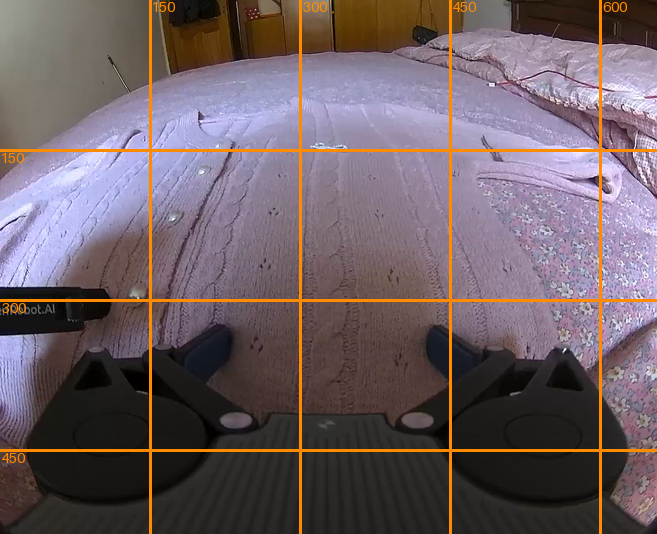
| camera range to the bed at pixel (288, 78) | 63.4 cm |
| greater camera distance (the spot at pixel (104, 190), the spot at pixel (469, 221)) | the spot at pixel (104, 190) |
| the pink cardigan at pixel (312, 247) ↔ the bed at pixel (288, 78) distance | 61.7 cm |
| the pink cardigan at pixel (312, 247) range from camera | 17.9 cm |
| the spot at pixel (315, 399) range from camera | 11.5 cm |
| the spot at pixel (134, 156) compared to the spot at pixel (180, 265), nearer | the spot at pixel (180, 265) |
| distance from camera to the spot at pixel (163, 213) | 21.8 cm |
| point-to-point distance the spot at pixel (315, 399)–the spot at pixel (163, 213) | 18.7 cm |
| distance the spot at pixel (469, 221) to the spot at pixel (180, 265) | 18.8 cm |
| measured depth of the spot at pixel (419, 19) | 217.8 cm |
